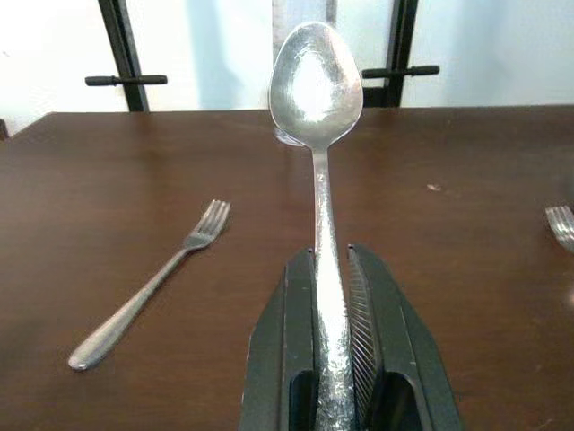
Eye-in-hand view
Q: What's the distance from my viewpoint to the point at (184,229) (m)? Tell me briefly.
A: The point at (184,229) sits 0.309m from the camera.
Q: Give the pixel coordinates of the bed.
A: I'd need a view that shows the bed, and this one doesn't.
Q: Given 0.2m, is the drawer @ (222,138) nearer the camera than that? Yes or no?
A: I can't see the drawer here.
